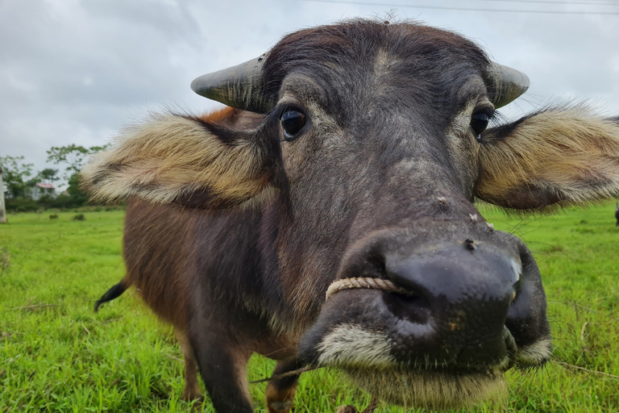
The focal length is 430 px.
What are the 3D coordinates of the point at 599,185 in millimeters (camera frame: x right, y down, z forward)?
(1659, -118, 2486)

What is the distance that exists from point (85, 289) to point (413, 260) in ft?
23.9

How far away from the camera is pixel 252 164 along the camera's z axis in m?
2.51

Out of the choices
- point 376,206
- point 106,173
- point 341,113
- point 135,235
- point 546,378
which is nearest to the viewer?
point 376,206

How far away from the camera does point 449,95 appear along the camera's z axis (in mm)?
2047

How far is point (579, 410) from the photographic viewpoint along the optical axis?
293cm

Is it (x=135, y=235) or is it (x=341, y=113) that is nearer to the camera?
(x=341, y=113)

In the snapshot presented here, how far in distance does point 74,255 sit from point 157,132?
981cm

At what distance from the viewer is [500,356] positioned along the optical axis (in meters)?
1.23

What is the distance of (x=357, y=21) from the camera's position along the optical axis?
2.53 m

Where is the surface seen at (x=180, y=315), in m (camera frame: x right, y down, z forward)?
(-0.99, 0.84, 3.34)

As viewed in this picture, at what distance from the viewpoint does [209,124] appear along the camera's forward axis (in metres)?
2.53

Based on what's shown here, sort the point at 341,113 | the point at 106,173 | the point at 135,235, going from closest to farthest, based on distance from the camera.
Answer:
1. the point at 341,113
2. the point at 106,173
3. the point at 135,235

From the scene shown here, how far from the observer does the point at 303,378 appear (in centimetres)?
373

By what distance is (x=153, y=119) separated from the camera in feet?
8.38

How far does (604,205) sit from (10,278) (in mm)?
8615

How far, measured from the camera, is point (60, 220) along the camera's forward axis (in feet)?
84.6

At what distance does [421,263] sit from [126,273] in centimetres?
405

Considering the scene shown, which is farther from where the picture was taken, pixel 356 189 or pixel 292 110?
pixel 292 110

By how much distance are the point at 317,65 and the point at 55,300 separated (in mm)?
6062

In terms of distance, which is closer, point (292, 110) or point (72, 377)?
point (292, 110)

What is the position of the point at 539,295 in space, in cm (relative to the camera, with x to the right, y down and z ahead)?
(71, 27, 133)

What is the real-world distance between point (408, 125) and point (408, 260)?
2.65ft
